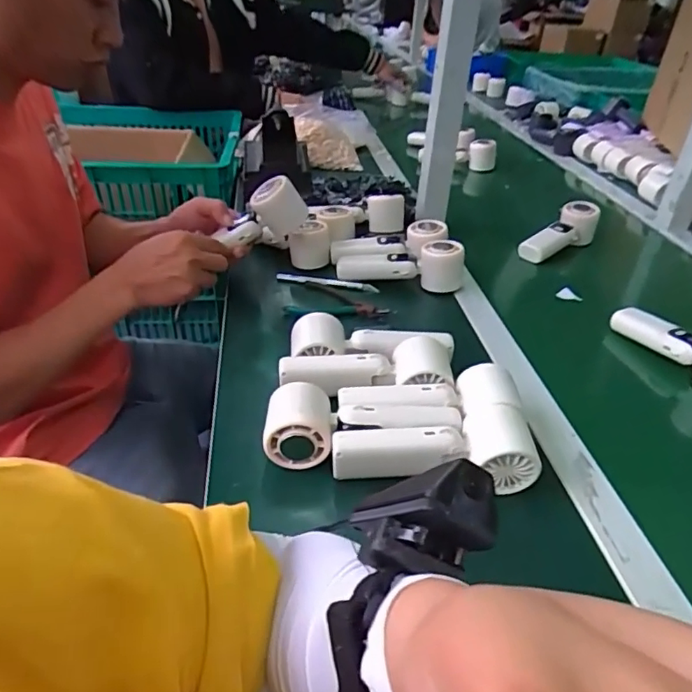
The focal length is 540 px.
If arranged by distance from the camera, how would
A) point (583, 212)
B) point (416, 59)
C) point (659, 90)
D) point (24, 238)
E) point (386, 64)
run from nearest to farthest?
point (24, 238), point (583, 212), point (659, 90), point (386, 64), point (416, 59)

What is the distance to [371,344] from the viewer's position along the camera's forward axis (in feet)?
1.837

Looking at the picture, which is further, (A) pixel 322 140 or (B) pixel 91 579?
(A) pixel 322 140

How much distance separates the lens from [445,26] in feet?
2.316

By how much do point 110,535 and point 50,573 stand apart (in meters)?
0.026

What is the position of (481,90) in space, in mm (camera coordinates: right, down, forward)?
(468, -879, 1874)

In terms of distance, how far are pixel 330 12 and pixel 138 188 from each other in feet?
3.924

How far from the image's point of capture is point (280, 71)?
1730mm

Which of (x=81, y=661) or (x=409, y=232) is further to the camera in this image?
(x=409, y=232)

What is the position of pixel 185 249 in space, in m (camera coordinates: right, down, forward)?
(-0.183, -0.110, 0.621)

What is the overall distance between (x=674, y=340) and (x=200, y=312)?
864 millimetres

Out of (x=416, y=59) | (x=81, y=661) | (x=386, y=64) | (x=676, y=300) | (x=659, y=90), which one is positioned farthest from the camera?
(x=416, y=59)

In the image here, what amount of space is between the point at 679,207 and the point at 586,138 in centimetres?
41.8

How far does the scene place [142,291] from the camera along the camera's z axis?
617 mm

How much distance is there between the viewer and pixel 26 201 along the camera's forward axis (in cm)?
58.4

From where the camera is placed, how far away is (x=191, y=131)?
1.249 metres

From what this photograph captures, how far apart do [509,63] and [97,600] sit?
8.279ft

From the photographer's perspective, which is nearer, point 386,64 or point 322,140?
point 322,140

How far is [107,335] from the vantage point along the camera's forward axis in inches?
31.45

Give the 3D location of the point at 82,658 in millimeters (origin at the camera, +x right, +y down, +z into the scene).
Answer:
(-91, 107, 187)

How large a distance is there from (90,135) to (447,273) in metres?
0.972

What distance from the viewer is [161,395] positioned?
2.730 ft

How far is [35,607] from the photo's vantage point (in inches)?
7.07
